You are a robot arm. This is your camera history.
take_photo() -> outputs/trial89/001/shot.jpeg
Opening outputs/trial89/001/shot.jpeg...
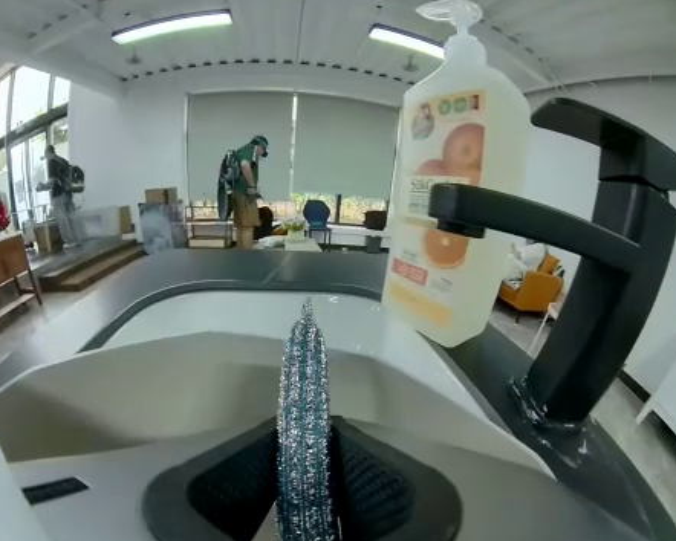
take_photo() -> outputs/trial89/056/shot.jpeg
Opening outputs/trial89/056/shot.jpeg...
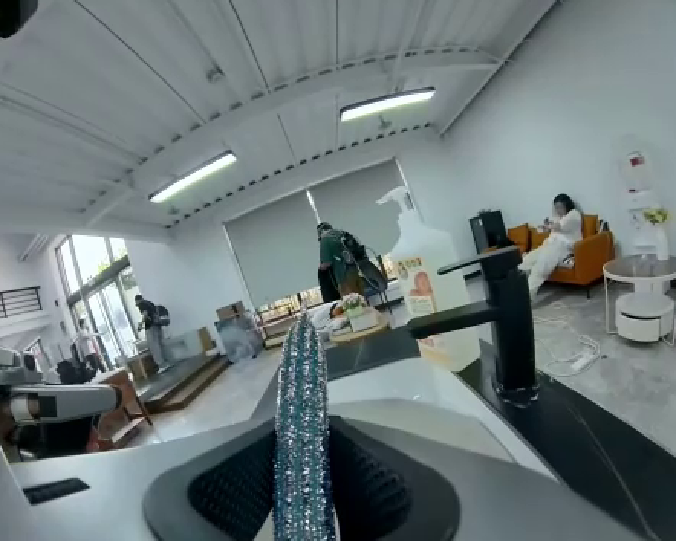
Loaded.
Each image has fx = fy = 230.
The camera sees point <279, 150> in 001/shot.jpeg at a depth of 10.8 ft.
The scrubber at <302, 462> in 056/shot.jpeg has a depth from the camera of 0.2 ft.
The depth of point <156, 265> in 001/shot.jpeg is 1.0 ft.
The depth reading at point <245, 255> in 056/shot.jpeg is 12.9 ft.
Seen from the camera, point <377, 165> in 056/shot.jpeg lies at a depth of 13.3 ft.
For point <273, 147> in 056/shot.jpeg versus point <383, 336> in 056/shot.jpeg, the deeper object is point <273, 147> in 056/shot.jpeg.
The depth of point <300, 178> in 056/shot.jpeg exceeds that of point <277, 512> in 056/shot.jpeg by 12.7 ft.
